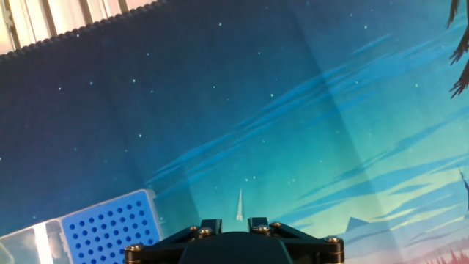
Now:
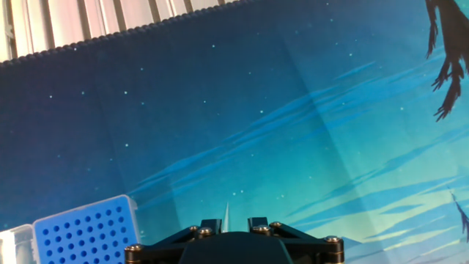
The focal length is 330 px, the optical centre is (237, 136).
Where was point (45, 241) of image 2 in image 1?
[73, 235]
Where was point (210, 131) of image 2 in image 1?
[221, 118]
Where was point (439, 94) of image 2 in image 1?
[456, 68]
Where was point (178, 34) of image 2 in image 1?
[182, 12]
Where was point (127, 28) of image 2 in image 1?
[128, 8]
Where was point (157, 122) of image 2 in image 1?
[168, 110]
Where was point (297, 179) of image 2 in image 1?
[308, 163]
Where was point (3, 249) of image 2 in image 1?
[36, 238]
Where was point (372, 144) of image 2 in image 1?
[384, 124]
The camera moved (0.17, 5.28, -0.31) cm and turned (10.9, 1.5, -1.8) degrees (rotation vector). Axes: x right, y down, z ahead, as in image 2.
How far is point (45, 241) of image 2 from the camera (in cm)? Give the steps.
In image 1: (73, 235)
Lens distortion: small
Corrected for the turn = (73, 235) rotated by (-10.9, -1.5, 1.8) degrees = (44, 304)
Disparity in y = 304 - 241 = 63 px
Pixels from centre = 304 - 136 = 168 px
Depth = (focal length * move down - pixels from centre * move ahead) / disparity = (330 * 5.28 - 168 * (-0.31)) / 63 = (1742.4 - (-52.08)) / 63 = 1794.48 / 63 = 28.5 cm
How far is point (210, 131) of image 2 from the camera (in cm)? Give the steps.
In image 1: (221, 118)
Lens distortion: small
Corrected for the turn = (221, 118) rotated by (-10.9, -1.5, 1.8) degrees = (212, 180)
Disparity in y = 180 - 131 = 49 px
Pixels from centre = 180 - 136 = 44 px
Depth = (focal length * move down - pixels from centre * move ahead) / disparity = (330 * 5.28 - 44 * (-0.31)) / 49 = (1742.4 - (-13.64)) / 49 = 1756.04 / 49 = 35.8 cm
